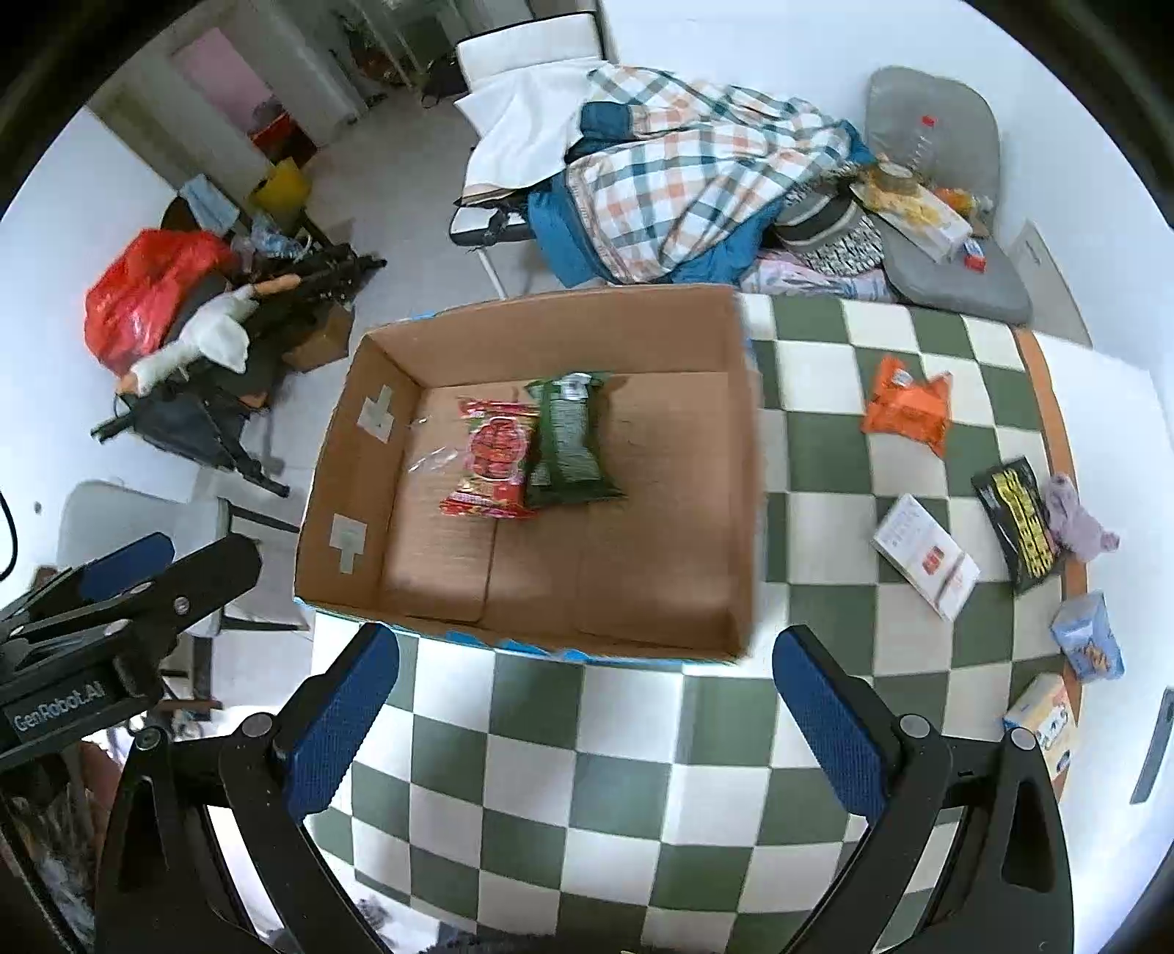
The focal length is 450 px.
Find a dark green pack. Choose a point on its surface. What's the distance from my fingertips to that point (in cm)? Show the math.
Where the fingertips would meet: pixel (586, 623), depth ≈ 12.9 cm
Dark green pack: pixel (564, 452), depth ≈ 35.1 cm
Ahead = object depth - fingertip depth = 35.1 - 12.9 = 22.2 cm
Right of the fingertips ≈ -1.5 cm
Down from the fingertips ≈ -7.3 cm
Total distance = sqrt(ahead^2 + right^2 + down^2) = sqrt(22.2^2 + (-1.5)^2 + (-7.3)^2) = 23.4 cm
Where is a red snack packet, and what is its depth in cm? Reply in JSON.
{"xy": [491, 488], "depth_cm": 37.3}
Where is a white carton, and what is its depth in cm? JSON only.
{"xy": [910, 538], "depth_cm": 30.0}
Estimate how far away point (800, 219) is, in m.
0.706
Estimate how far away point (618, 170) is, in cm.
74.4
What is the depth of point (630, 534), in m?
0.363
